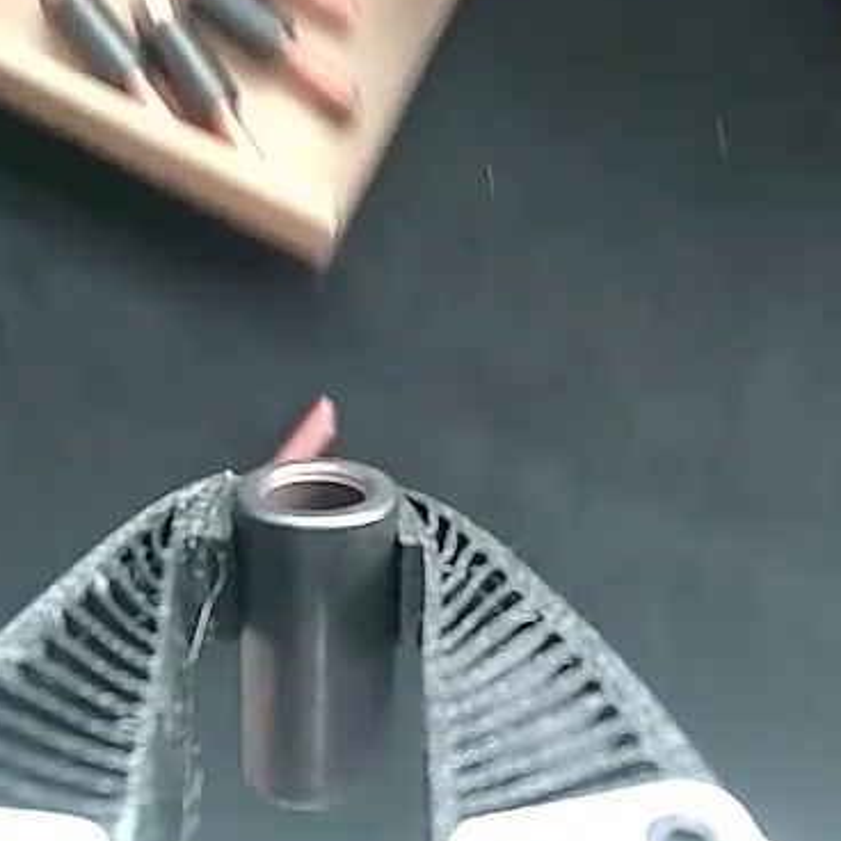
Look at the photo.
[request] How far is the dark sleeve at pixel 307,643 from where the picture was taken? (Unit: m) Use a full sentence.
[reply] From the lens, the dark sleeve at pixel 307,643 is about 0.121 meters away.
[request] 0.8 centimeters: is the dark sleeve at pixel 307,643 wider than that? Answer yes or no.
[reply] Yes.
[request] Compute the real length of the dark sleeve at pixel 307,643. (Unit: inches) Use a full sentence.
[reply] The maximum extent of the dark sleeve at pixel 307,643 is roughly 1.7 inches.
